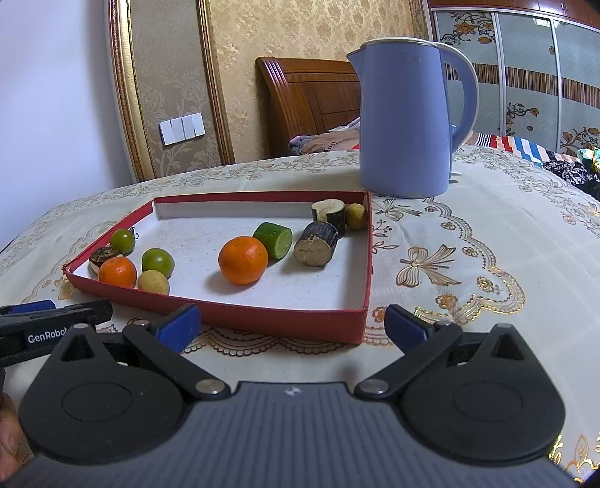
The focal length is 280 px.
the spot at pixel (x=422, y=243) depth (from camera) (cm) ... 26.6
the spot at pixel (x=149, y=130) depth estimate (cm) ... 84.7
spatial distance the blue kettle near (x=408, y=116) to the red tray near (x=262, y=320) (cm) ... 31.9
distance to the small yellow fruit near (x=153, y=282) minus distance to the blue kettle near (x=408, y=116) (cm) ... -10.6
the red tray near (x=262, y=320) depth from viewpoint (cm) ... 17.9
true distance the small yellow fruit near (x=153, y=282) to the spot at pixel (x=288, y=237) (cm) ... 13.3
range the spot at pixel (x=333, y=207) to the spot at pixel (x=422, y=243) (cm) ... 10.1
